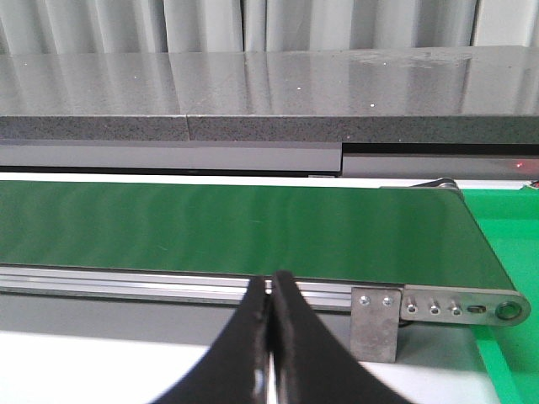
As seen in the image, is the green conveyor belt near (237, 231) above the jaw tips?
Yes.
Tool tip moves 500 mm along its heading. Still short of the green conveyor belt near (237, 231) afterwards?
No
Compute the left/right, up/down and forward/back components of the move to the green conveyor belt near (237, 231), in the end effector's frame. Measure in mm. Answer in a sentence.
In the end effector's own frame, reaching the green conveyor belt near (237, 231) takes a move of 29 mm left, 87 mm down and 228 mm forward.
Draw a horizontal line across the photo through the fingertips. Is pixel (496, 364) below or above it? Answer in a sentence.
In the photo, pixel (496, 364) is below the fingertips.
